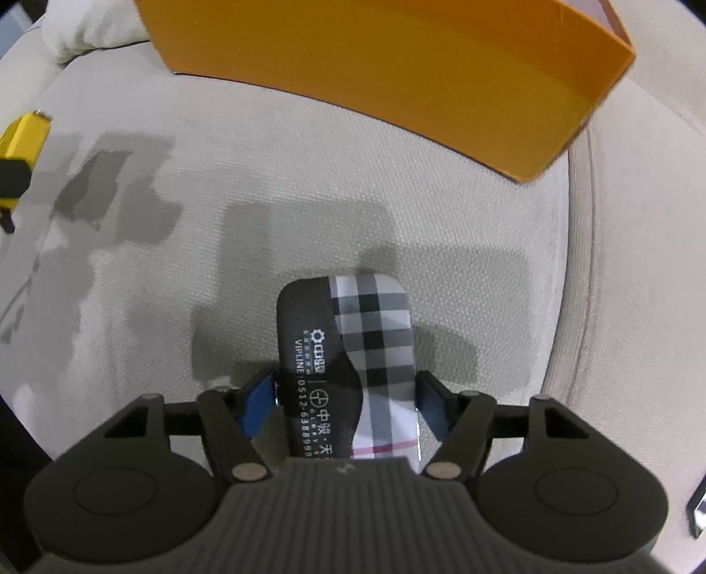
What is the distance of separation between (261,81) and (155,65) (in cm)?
15.1

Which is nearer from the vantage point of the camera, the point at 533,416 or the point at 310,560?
the point at 310,560

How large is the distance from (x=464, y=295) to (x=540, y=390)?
6.9cm

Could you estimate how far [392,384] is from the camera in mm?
123

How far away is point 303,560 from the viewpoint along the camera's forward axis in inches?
1.42

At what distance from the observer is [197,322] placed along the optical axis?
0.540 feet

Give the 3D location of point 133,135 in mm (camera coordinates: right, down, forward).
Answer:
(-170, -131, 197)

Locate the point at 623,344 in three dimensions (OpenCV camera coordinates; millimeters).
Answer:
(181, 29, 160)

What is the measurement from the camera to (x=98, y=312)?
0.17 metres

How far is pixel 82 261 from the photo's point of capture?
0.18 meters

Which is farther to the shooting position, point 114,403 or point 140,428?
point 114,403

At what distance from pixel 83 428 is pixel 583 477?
0.26 metres

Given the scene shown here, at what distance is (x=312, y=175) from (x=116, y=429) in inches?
6.27

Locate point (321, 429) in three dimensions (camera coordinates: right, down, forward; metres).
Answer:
(-0.010, 0.048, 0.117)

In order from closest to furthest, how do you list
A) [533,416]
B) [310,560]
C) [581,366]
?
[310,560] < [533,416] < [581,366]

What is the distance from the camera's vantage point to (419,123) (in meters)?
0.17

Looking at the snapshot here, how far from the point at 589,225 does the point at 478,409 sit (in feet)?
0.58

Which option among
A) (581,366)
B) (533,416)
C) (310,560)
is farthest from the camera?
(581,366)

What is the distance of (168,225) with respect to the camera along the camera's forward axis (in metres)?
0.18

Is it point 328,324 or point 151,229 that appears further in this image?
point 151,229

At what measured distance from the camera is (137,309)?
0.548 ft

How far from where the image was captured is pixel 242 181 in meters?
0.18

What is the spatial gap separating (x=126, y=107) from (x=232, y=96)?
4.58 inches
